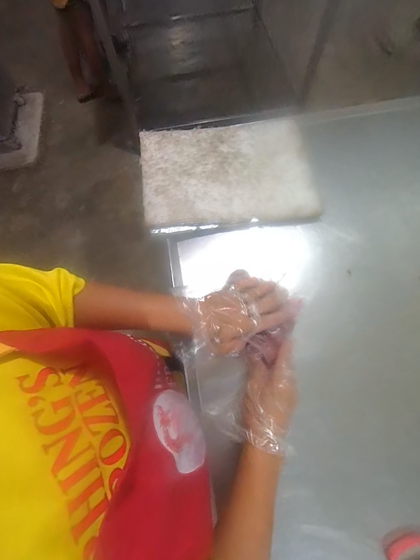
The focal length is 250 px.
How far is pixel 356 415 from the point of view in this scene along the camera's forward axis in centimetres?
36.7

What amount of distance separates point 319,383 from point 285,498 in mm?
160

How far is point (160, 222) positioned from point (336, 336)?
1.187 feet

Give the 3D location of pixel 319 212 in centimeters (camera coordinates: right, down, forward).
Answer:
(21.0, -12.9, 47.8)

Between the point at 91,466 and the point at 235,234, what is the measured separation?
404 mm

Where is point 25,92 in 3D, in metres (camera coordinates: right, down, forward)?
(-1.460, -1.488, 1.974)

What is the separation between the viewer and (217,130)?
1.830ft

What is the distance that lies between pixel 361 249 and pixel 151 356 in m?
0.412

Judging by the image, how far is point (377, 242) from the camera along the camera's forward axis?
0.465 metres

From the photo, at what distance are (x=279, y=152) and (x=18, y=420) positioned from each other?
56.0 cm

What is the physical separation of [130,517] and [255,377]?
7.85 inches

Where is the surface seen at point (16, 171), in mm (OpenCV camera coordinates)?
(-1320, -743, 1701)

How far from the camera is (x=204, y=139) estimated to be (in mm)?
545

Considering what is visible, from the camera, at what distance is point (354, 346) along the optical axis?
402 millimetres

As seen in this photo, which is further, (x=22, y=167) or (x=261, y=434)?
(x=22, y=167)

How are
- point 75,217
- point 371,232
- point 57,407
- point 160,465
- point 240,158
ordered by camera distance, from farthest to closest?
point 75,217
point 240,158
point 371,232
point 160,465
point 57,407

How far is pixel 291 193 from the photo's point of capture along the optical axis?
481 mm

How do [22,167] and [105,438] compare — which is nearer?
[105,438]

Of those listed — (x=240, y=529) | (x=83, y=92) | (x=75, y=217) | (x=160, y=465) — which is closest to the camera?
(x=160, y=465)

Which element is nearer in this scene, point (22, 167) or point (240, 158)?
point (240, 158)

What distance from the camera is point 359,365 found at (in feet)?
1.290

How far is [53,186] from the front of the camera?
1739mm

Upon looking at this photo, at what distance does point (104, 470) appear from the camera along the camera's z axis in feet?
0.602
